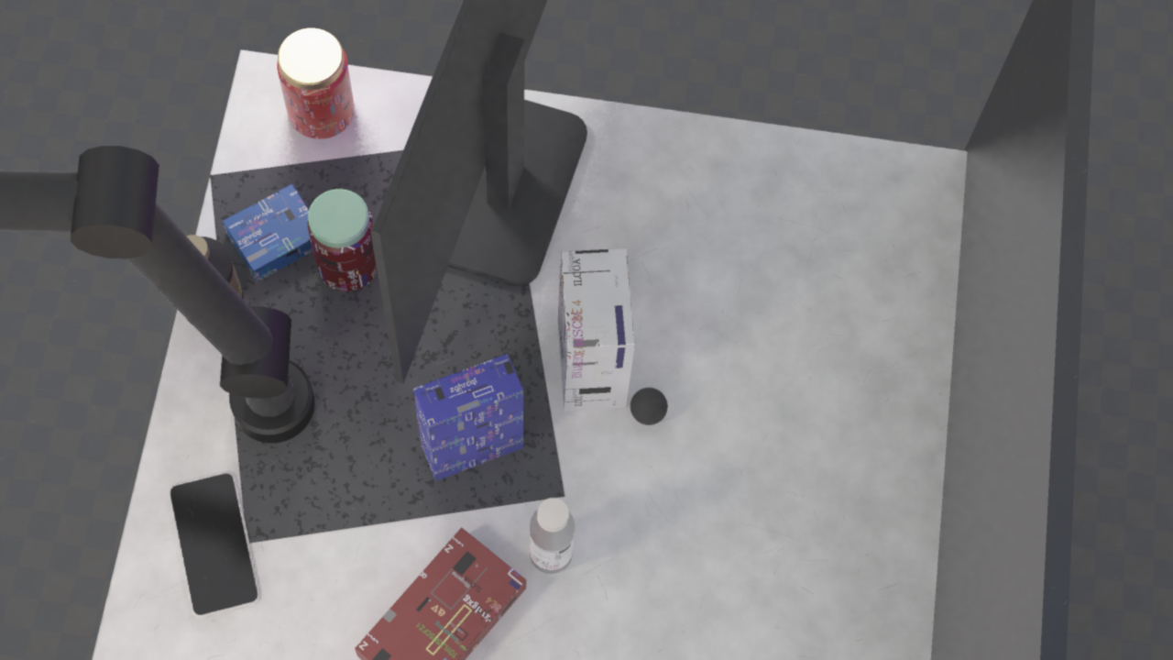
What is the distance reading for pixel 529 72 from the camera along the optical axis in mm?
2892

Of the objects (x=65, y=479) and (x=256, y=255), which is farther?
(x=65, y=479)

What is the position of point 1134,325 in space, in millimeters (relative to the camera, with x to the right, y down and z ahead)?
(795, -6, 2763)

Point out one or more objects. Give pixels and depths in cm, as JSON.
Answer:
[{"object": "phone", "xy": [213, 545], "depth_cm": 193.7}, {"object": "jar", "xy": [342, 239], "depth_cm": 194.4}]

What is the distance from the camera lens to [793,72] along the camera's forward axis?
2.906 metres

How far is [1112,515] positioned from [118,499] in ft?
4.509

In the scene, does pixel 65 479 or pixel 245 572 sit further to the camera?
pixel 65 479

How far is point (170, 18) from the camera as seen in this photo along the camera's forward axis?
290.8 cm

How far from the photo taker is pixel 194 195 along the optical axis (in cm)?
279.5

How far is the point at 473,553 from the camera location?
6.278ft

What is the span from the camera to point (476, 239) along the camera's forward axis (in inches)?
81.67

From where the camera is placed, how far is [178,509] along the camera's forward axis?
195.0cm

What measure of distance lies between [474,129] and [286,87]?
263mm

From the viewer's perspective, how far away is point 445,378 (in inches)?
72.37

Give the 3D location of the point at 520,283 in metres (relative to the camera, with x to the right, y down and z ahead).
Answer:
(-0.072, -0.050, 2.058)

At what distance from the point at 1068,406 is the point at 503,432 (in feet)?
2.005

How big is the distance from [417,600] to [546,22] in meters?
1.276

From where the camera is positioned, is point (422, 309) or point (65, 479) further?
point (65, 479)
